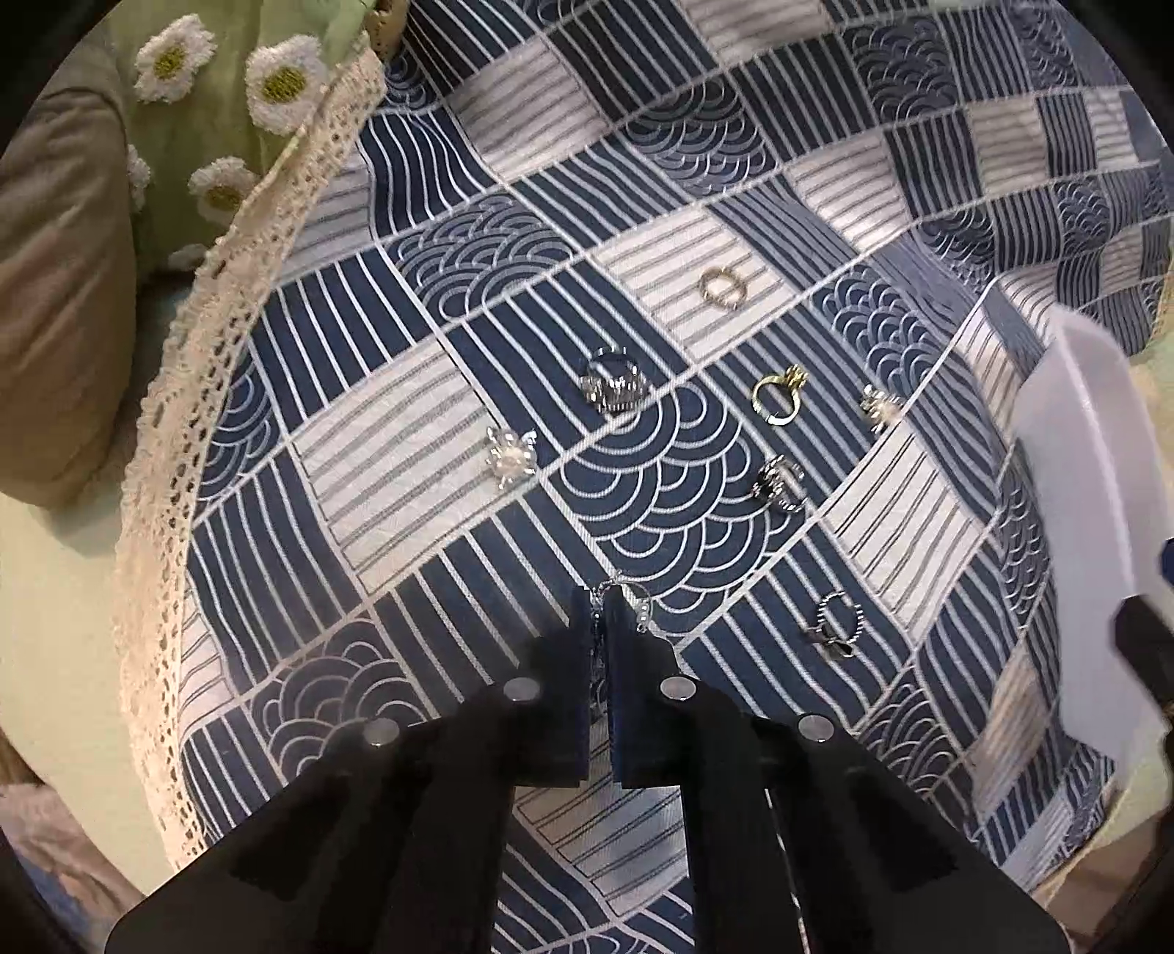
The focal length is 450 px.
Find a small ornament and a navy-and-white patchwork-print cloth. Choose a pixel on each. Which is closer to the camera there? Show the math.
Small ornament: pixel (511, 455), depth ≈ 15.6 cm
Navy-and-white patchwork-print cloth: pixel (910, 177), depth ≈ 18.4 cm
Comparison: 15.6 < 18.4
Closer to the camera: small ornament
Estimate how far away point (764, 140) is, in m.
0.194
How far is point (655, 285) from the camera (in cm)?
18.3
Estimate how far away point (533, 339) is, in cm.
17.2
